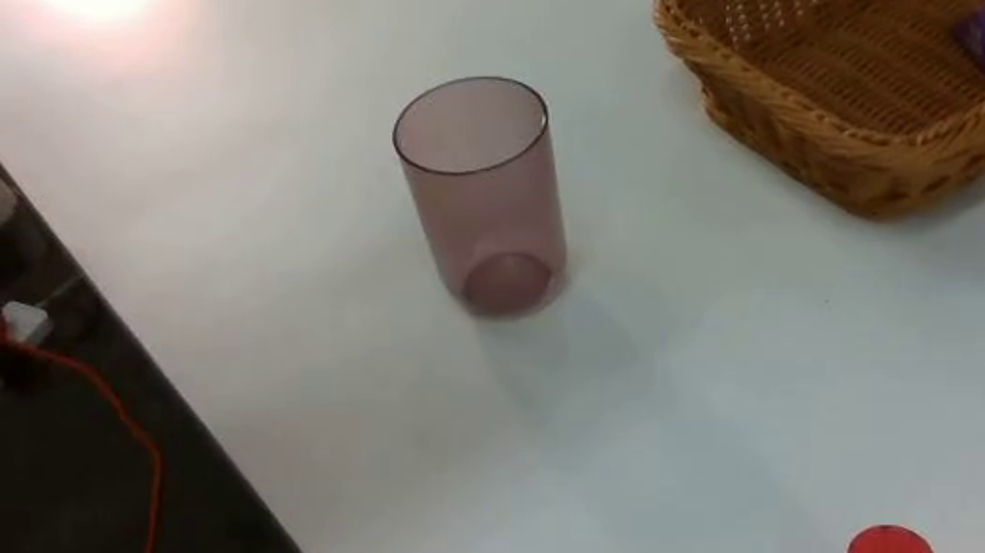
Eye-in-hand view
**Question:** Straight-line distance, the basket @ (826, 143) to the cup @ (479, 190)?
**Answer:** Around 160 mm.

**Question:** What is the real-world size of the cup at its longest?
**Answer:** Around 112 mm.

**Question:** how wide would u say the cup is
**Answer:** Around 64 mm.

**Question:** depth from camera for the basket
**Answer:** Around 521 mm.

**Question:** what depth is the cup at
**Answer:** Around 489 mm.

